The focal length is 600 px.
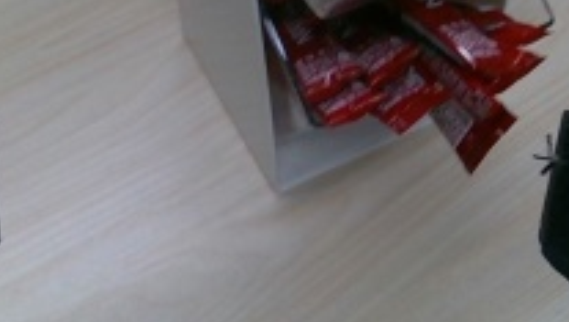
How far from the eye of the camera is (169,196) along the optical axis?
309mm

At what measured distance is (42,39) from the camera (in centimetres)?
35.8

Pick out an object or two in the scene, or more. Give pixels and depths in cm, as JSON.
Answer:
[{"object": "red sachets", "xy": [408, 67], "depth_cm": 24.4}]

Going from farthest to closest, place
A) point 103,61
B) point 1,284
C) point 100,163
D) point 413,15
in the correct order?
1. point 103,61
2. point 100,163
3. point 1,284
4. point 413,15

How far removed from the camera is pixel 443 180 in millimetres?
323

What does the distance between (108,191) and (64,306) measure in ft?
0.203

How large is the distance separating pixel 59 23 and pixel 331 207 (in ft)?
0.688

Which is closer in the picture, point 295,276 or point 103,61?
point 295,276

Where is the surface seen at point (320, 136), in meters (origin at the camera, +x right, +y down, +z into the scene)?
(0.018, -0.014, 0.328)

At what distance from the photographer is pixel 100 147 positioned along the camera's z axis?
1.053 feet

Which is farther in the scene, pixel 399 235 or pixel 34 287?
pixel 399 235

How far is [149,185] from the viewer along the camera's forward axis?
0.311 meters

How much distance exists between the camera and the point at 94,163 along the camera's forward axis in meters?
0.315

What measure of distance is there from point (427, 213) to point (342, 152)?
5.2cm

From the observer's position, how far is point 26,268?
0.931 feet

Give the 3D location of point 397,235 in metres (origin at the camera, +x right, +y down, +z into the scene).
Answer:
(0.054, 0.035, 0.305)

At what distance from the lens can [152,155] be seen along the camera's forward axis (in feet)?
1.050

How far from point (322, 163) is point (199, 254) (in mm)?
80
